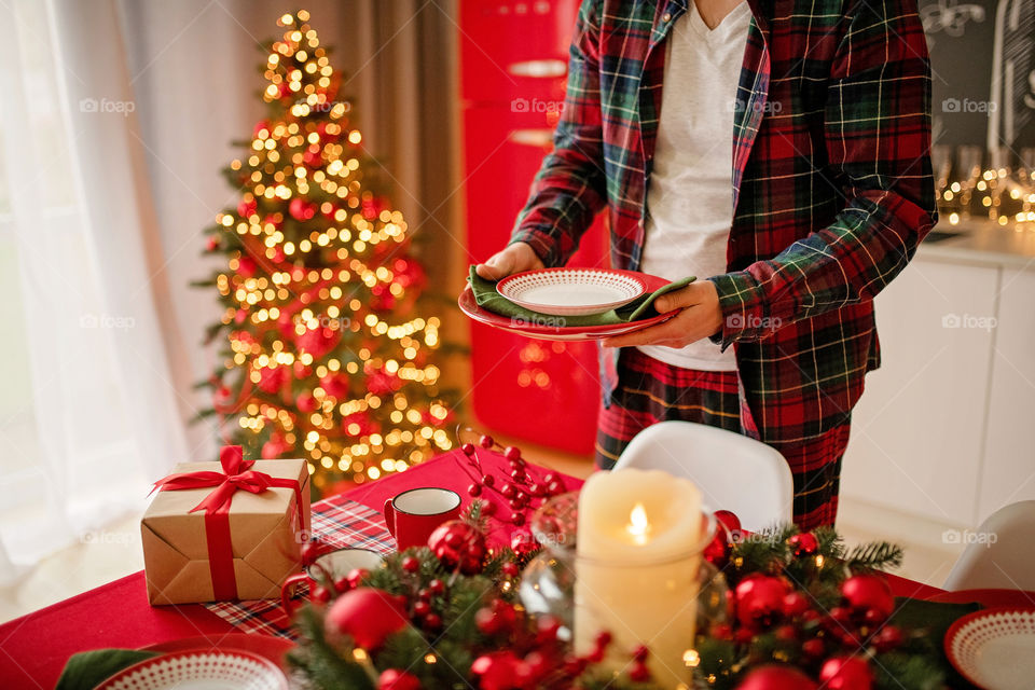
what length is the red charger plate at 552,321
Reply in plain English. End to end, the red charger plate at 552,321 spans about 0.27 m.
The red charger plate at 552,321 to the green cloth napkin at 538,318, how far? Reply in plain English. The Euclidean distance from the red charger plate at 552,321 to the green cloth napkin at 538,318 measures 0.02 m.
